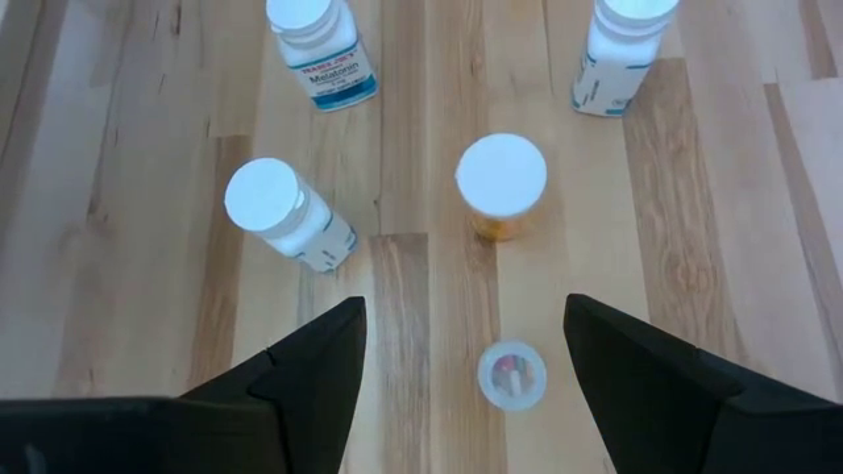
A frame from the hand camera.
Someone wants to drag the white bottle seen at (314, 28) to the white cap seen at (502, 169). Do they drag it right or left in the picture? Right
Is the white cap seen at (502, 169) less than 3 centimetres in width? No
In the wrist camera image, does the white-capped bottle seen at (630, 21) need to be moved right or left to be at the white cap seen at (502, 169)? Left
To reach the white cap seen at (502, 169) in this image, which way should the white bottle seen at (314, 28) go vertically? Down
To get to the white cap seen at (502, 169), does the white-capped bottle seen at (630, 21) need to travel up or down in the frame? Down
